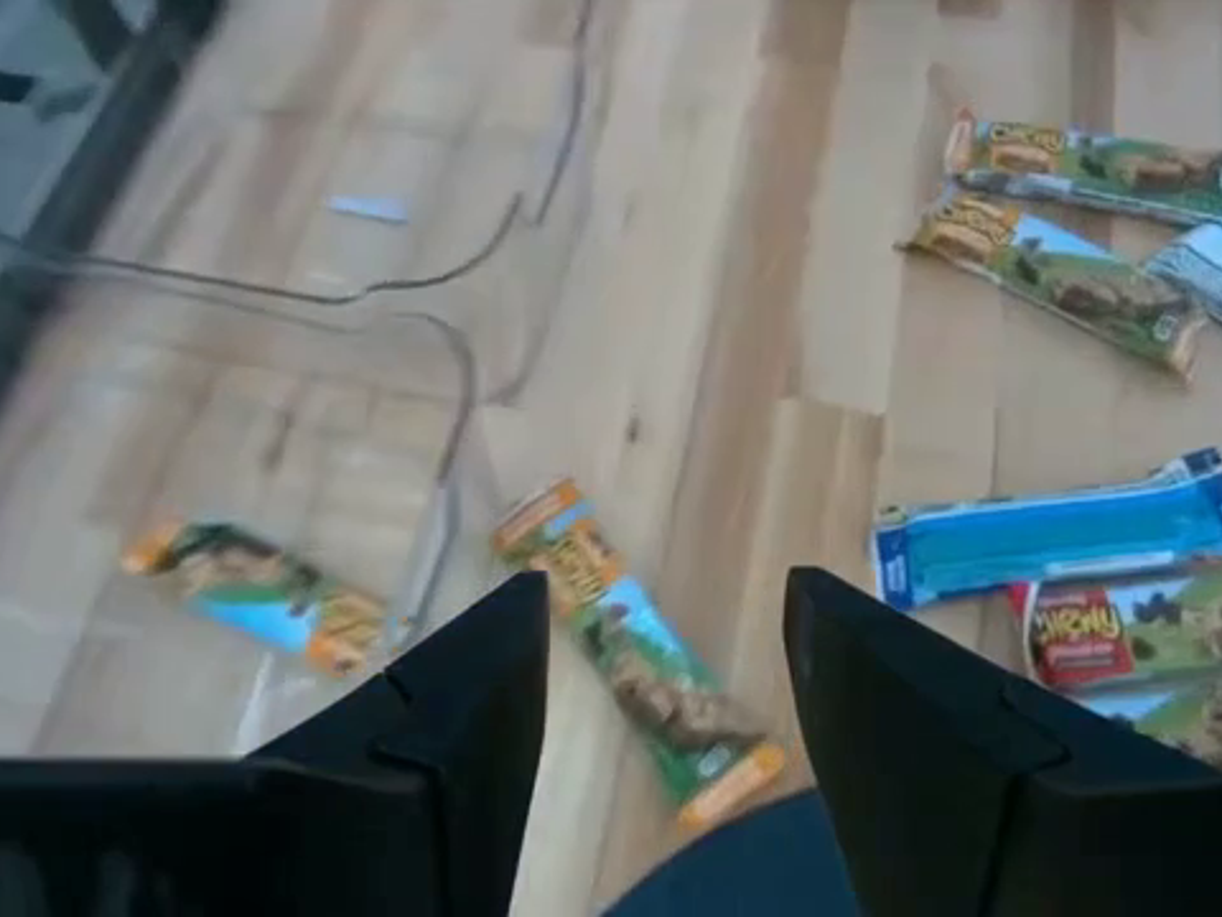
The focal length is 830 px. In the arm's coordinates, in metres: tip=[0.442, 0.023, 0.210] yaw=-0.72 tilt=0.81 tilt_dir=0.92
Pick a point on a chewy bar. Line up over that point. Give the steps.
Chewy bar: pixel (1169, 520)
Going straight down, the gripper lands at: (669, 778)
Gap right in the image ≈ 0.191 m
Gap up in the image ≈ 0.086 m
Image right, in the arm's axes = (cos(yaw), sin(yaw)) = (cos(-0.72), sin(-0.72)) = (0.752, -0.659)
Image up, in the arm's axes = (-sin(yaw), cos(yaw)) = (0.659, 0.752)
Move = gap right × image right + gap up × image up = 0.191 × (0.752, -0.659) + 0.086 × (0.659, 0.752) = (0.200, -0.061) m
New position = tip + move = (0.442, 0.023) + (0.200, -0.061) = (0.642, -0.038) m
Length of the move = √(0.200² + (-0.061)²) = 0.209 m
Lined up already (within 0.02 m)? 0.209 ≥ 0.02, so no
